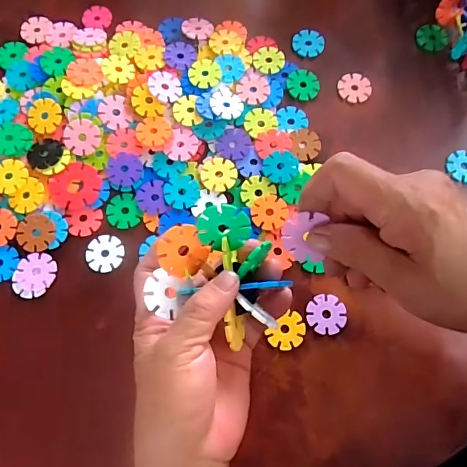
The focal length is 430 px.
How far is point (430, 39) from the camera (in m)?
0.43
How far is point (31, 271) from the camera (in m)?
0.35
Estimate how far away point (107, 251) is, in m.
0.35
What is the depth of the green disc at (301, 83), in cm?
41.3
